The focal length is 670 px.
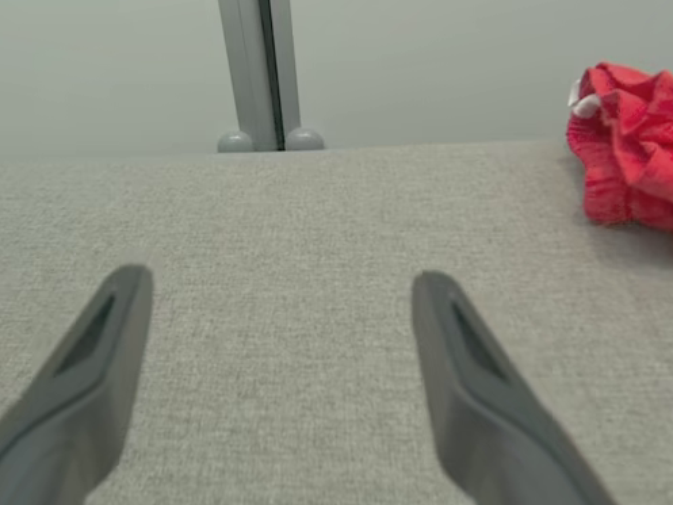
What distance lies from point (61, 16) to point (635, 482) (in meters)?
0.620

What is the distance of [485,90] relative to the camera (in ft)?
2.087

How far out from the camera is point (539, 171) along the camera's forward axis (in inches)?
13.31

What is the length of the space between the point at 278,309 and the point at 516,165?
0.539ft

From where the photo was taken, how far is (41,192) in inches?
13.82

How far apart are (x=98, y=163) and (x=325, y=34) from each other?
0.301 meters

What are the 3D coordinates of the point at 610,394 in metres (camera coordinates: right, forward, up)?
(0.083, 0.208, -0.043)

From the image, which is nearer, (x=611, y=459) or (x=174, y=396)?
(x=611, y=459)

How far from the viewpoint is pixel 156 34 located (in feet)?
2.032

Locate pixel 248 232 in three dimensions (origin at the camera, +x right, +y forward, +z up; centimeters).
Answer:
(-4.0, 29.5, 0.9)

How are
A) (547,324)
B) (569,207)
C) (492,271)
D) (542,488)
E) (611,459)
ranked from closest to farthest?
(542,488), (611,459), (547,324), (492,271), (569,207)

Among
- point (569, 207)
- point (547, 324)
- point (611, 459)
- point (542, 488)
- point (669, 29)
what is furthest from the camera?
point (669, 29)

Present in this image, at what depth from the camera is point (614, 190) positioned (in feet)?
0.894

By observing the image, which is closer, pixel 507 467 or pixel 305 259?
pixel 507 467

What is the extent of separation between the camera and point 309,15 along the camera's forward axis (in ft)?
1.987

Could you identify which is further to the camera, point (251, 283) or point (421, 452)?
point (251, 283)

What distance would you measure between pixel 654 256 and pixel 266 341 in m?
0.155

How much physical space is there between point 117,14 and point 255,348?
0.492 metres

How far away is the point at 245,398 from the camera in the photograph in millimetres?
211

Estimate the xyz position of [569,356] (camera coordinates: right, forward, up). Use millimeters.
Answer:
(76, 222, -34)

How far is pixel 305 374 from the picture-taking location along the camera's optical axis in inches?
8.62

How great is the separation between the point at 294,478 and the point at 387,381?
0.151 feet

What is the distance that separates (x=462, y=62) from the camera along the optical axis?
62.3 centimetres
